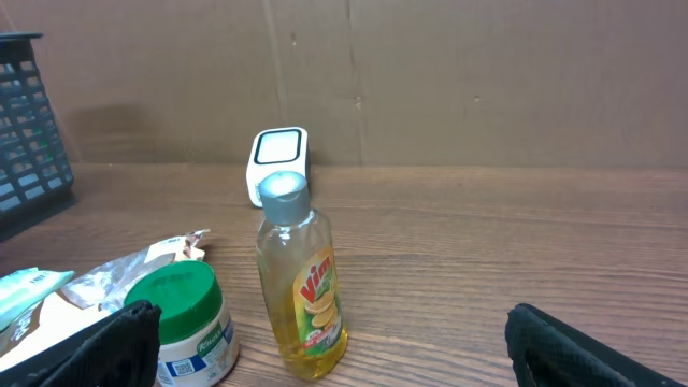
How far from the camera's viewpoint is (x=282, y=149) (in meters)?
0.543

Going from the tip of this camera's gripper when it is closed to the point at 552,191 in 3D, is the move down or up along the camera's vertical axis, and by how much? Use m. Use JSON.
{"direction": "up", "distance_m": 0.035}

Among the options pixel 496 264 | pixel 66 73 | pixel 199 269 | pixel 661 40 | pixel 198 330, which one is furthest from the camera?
pixel 66 73

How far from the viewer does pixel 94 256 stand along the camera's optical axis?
1.525ft

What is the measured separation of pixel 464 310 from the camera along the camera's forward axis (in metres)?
0.317

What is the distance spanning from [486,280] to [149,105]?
0.723 m

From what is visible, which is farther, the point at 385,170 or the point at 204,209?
the point at 385,170

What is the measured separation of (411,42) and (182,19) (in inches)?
16.20

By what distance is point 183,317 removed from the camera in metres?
0.240

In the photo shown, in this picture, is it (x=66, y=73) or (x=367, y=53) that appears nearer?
(x=367, y=53)

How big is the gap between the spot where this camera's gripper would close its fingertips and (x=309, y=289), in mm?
146

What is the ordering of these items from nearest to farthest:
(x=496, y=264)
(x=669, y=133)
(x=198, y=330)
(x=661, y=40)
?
(x=198, y=330) < (x=496, y=264) < (x=661, y=40) < (x=669, y=133)

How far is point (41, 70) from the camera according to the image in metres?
0.776

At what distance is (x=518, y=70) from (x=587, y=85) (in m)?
0.095

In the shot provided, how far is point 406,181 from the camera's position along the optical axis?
56.9cm

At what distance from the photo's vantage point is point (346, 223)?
0.476m

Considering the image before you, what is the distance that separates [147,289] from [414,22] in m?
0.487

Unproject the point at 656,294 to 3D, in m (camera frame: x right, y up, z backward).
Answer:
(0.284, -0.092, -0.310)

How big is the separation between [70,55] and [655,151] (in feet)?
3.559

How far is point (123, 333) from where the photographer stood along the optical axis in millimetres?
78

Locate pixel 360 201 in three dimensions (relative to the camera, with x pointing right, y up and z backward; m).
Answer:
(0.030, -0.015, -0.525)

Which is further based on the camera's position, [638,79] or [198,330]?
[638,79]

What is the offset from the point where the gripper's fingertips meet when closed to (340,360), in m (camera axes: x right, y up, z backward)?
(0.000, -0.104, -0.190)

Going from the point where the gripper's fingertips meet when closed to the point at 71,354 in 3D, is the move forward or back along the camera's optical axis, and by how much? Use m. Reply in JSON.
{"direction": "back", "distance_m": 0.031}

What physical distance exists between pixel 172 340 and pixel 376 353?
15.7 cm

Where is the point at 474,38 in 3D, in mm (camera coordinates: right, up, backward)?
(195, 223, -503)

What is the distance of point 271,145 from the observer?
1.821 ft
